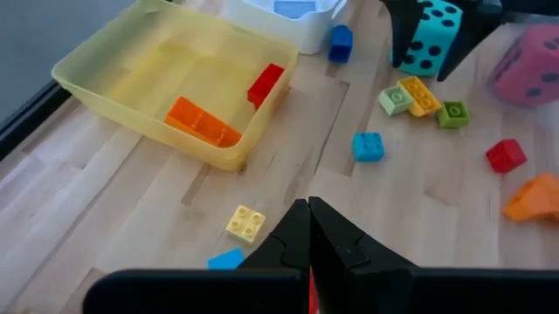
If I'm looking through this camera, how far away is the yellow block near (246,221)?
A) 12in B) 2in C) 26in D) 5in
A)
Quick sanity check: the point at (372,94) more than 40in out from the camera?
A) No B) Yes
A)
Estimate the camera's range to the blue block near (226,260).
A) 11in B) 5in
A)
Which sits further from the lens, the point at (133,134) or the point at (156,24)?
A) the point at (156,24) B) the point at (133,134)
A)
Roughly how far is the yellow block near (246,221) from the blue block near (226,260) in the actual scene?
2in
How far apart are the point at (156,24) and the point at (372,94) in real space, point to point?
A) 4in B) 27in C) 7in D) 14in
D)
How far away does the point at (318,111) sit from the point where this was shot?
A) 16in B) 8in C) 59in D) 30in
A)
